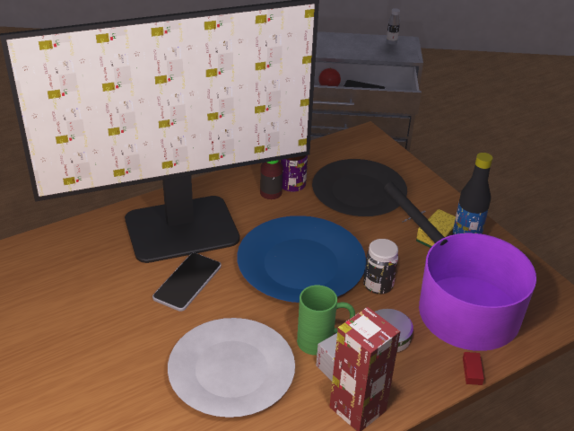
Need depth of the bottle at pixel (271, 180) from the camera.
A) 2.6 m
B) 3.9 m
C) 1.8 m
C
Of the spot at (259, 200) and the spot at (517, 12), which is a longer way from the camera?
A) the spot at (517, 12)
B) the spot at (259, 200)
A
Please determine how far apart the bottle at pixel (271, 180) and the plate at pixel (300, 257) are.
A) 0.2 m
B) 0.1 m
A
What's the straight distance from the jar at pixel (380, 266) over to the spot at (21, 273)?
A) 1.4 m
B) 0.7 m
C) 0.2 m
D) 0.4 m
B
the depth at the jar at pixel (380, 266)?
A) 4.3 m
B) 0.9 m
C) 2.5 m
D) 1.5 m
D
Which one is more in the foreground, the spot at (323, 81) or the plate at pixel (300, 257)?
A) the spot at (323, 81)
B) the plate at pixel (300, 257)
B
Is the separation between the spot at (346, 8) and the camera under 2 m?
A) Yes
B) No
B
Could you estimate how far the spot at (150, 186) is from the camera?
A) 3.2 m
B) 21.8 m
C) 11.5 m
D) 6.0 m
A
